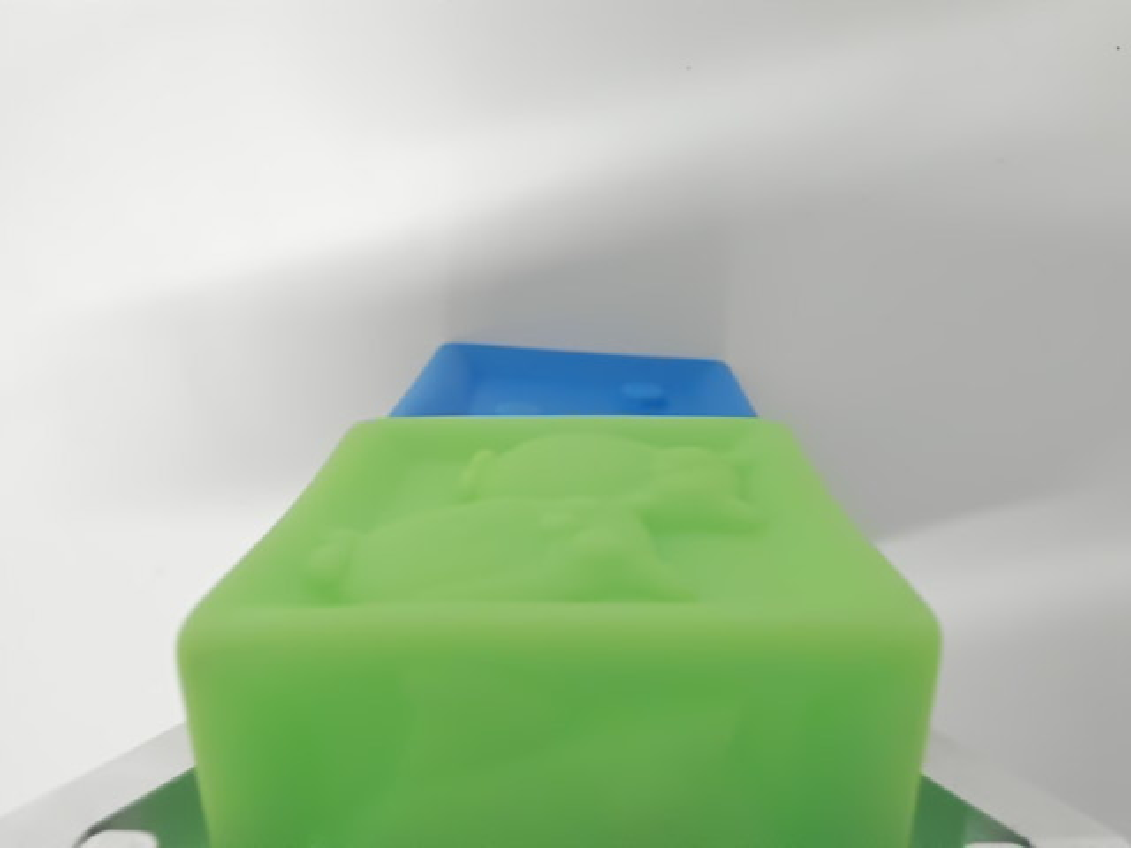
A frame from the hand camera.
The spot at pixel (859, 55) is 0 mm above the tabletop.
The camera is 161 mm above the tabletop.
